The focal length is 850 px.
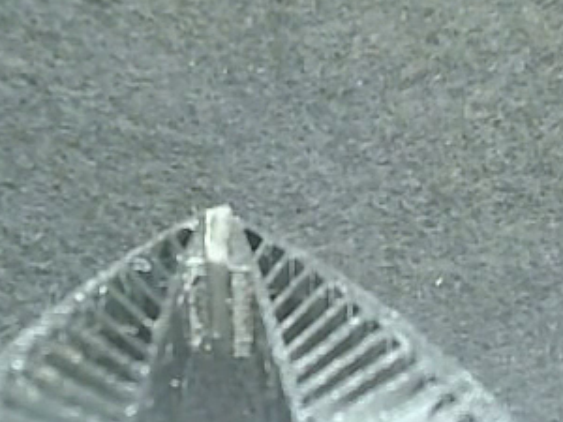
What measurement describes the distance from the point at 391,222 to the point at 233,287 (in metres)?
0.028

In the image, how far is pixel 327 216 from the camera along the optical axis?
0.422 ft

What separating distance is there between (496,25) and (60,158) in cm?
6.8

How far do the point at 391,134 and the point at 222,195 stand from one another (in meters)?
0.027

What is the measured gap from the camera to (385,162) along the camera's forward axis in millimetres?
128

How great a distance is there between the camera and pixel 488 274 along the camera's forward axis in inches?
5.17

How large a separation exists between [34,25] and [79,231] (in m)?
0.031

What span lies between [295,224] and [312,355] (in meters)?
0.031

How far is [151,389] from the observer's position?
97 mm

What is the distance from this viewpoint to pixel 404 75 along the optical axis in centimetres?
12.7

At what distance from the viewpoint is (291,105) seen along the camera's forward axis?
0.126 meters

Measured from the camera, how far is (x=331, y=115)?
12.7 centimetres

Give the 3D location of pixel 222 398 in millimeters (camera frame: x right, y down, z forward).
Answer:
(-9, 27, 127)

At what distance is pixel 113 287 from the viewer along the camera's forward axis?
4.32 inches

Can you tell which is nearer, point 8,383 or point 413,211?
point 8,383

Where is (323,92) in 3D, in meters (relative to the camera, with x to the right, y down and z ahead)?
(0.006, -0.018, 0.126)

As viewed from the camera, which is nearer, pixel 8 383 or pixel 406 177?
pixel 8 383

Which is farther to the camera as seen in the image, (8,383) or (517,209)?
(517,209)

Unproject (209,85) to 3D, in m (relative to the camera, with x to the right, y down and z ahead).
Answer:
(-0.011, -0.019, 0.125)

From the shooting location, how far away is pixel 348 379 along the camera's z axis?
97 millimetres
